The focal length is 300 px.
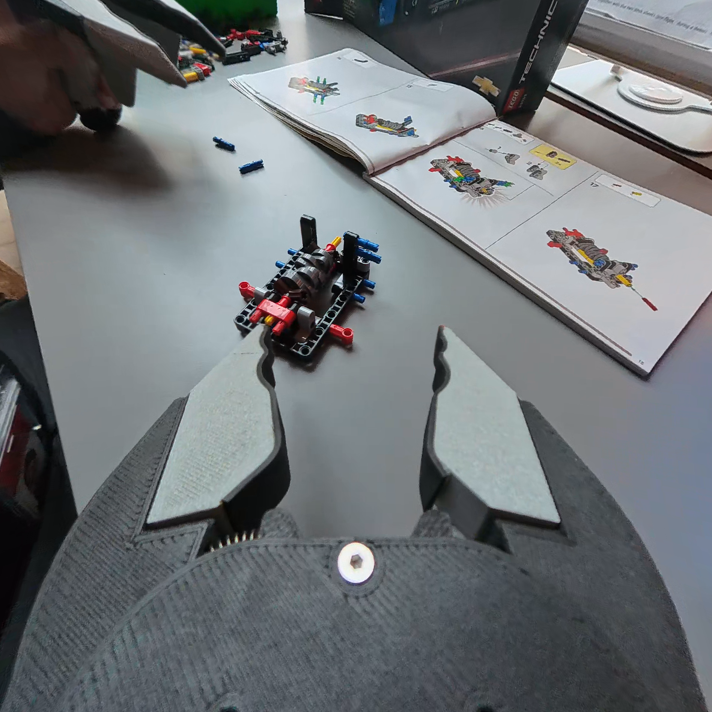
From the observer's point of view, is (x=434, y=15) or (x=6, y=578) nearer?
(x=6, y=578)

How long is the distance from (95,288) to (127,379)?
84mm

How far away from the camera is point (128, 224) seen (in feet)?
0.81

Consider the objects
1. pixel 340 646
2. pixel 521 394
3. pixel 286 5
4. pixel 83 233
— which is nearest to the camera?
pixel 340 646

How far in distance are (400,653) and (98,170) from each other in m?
0.40

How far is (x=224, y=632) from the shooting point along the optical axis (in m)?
0.04

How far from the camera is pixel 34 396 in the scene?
0.25m

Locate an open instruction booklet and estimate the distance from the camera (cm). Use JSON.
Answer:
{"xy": [482, 182], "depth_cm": 28.1}

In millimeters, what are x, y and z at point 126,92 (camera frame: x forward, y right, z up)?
(251, -191, 219)

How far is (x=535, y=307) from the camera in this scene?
0.717 feet

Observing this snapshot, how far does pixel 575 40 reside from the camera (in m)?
0.33

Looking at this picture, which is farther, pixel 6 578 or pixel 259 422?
pixel 6 578

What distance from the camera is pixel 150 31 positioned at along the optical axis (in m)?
0.26

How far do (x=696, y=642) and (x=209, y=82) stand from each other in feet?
2.03

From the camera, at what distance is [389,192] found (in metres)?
0.27

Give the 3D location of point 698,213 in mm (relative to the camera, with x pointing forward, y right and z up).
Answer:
(266, 301, 124)

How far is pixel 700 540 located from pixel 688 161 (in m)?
0.39

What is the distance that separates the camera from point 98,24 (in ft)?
0.69
